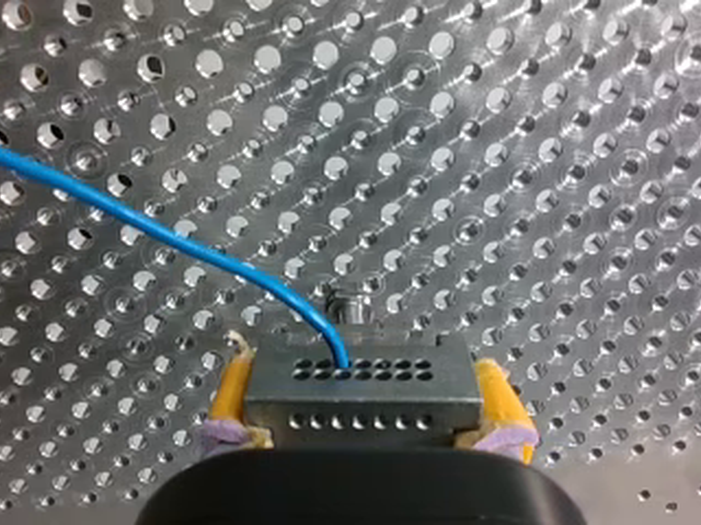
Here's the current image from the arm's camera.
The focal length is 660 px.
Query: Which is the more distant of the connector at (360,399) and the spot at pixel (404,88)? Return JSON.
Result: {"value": "spot at pixel (404,88)"}
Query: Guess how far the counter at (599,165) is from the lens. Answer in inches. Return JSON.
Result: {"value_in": 9.8}
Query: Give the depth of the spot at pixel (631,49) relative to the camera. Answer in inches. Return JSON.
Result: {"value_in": 9.1}
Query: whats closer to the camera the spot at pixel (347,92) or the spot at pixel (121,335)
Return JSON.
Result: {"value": "spot at pixel (347,92)"}
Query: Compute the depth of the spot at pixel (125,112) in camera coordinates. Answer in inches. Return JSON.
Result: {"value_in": 9.2}
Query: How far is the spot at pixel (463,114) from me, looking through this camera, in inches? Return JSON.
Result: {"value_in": 9.4}
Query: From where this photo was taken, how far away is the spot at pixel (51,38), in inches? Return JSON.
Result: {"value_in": 8.9}
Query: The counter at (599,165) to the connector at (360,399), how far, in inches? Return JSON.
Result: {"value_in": 6.1}
